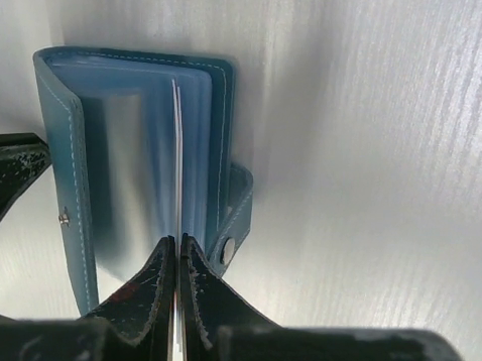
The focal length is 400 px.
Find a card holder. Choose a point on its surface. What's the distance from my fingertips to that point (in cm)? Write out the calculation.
Where the fingertips would meet: at (179, 244), depth ~ 14.9 cm
Card holder: at (107, 101), depth ~ 13.9 cm
Forward = object depth - fingertip depth = 13.9 - 14.9 = -1.0 cm
Right of the fingertips ~ -2.5 cm
Down from the fingertips ~ -5.2 cm
Distance = sqrt(forward**2 + right**2 + down**2) = sqrt((-1.0)**2 + (-2.5)**2 + (-5.2)**2) = 5.9 cm
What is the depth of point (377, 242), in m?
0.155
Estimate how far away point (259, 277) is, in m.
0.185
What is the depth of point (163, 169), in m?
0.150
